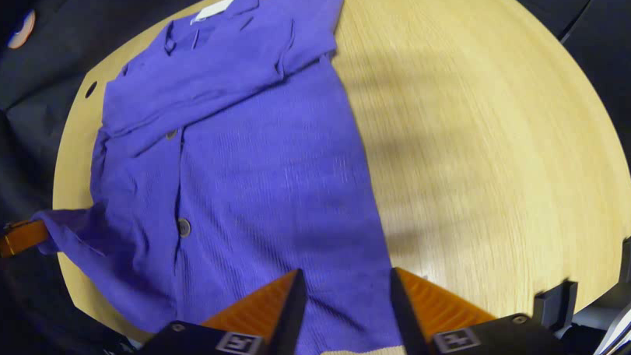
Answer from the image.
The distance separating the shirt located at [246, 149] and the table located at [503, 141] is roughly 25.5 cm.
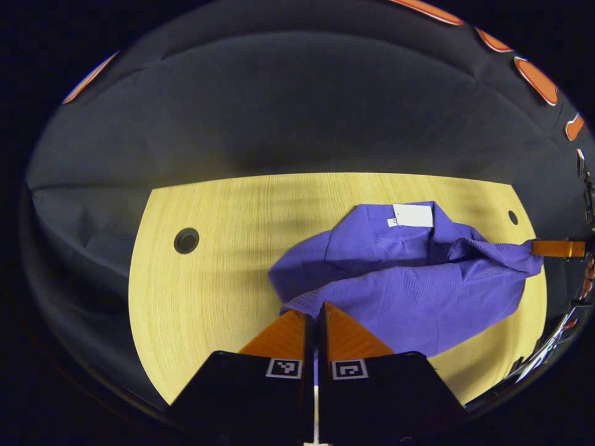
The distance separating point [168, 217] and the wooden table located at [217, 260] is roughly 18.1 cm.
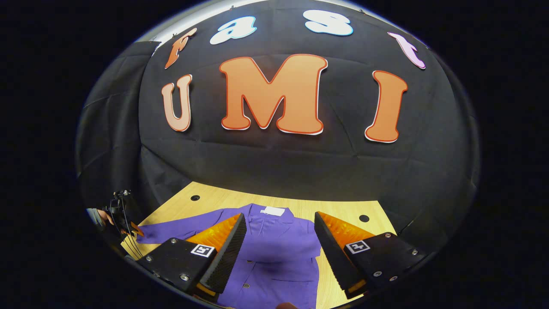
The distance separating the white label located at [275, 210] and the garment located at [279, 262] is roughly 27.5 cm.
